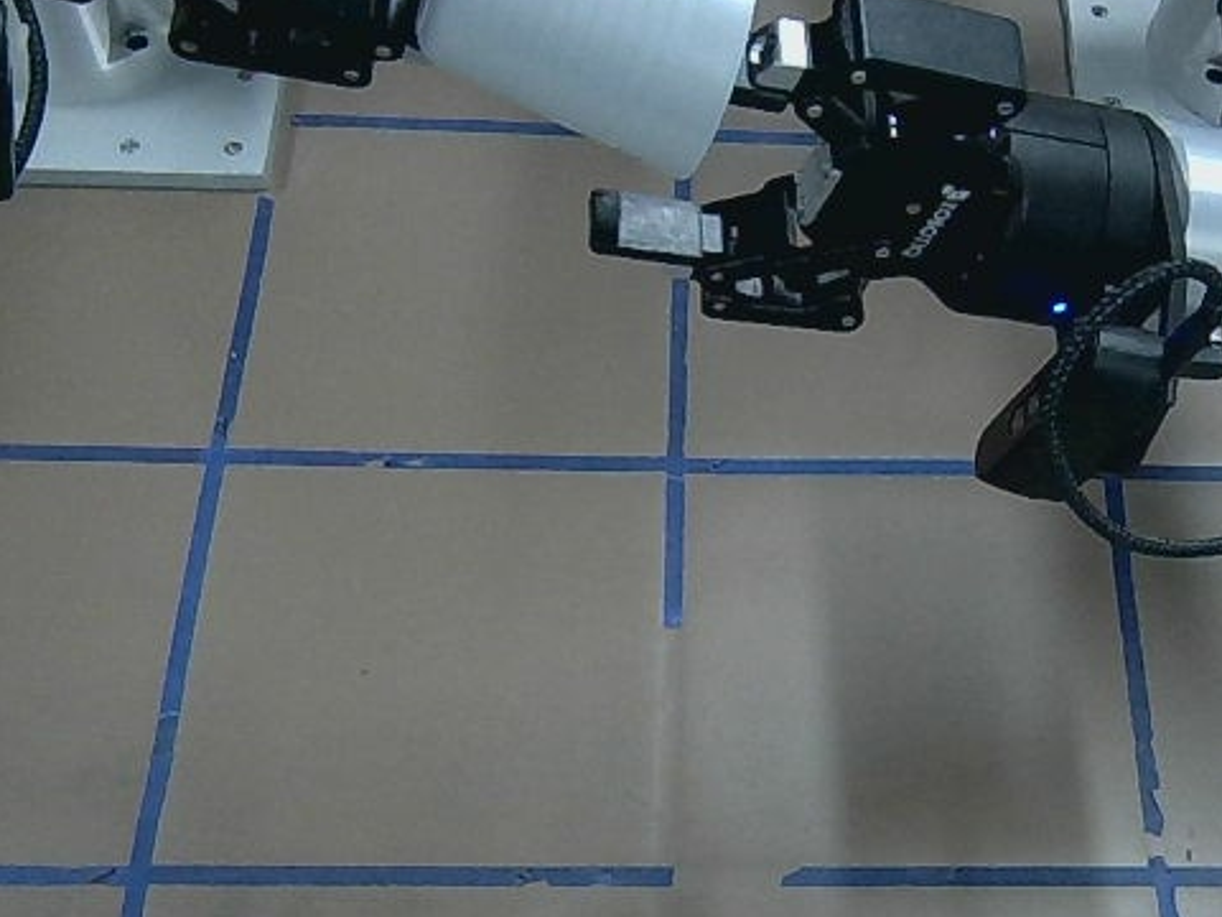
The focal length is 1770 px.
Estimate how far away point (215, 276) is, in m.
1.025
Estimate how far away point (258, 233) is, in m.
1.037
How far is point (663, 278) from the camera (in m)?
1.029
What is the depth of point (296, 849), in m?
0.850
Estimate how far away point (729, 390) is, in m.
0.993
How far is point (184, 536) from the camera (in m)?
0.935
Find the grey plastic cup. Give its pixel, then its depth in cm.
(637, 47), 49.3 cm
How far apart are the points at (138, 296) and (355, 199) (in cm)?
13.6
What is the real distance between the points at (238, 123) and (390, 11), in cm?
59.3
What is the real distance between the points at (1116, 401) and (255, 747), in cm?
51.3
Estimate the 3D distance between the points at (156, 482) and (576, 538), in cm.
22.7
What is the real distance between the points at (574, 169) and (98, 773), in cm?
45.4
